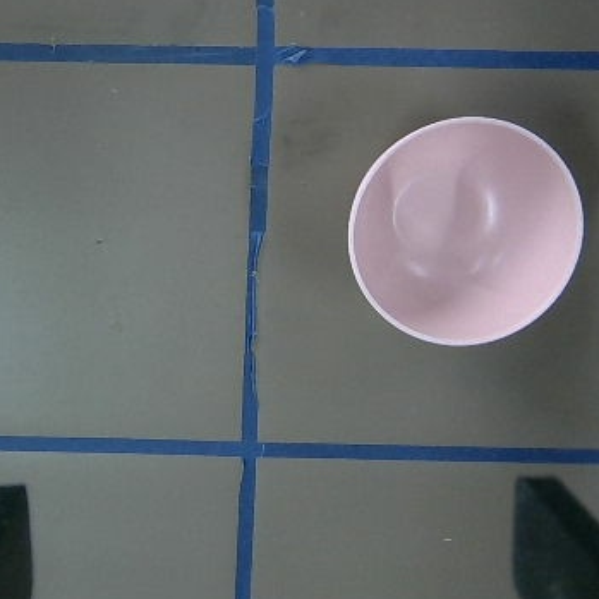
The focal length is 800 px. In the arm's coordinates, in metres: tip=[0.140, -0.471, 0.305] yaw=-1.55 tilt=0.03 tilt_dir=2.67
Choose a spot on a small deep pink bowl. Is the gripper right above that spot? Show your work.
Small deep pink bowl: pixel (465, 218)
Where the gripper would land: (239, 246)
Gap right in the image ~ 0.130 m
Gap up in the image ~ 0.013 m
Image right, in the arm's axes = (cos(yaw), sin(yaw)) = (cos(-1.55), sin(-1.55)) = (0.021, -1.000)
Image up, in the arm's axes = (-sin(yaw), cos(yaw)) = (1.000, 0.021)
Move = gap right * image right + gap up * image up = 0.130 * (0.021, -1.000) + 0.013 * (1.000, 0.021) = (0.016, -0.130) m
New position = tip + move = (0.140, -0.471) + (0.016, -0.130) = (0.156, -0.601) m
Length of the move = sqrt(0.016**2 + (-0.130)**2) = 0.131 m
Lined up (within 0.02 m)? 0.131 >= 0.02, so no
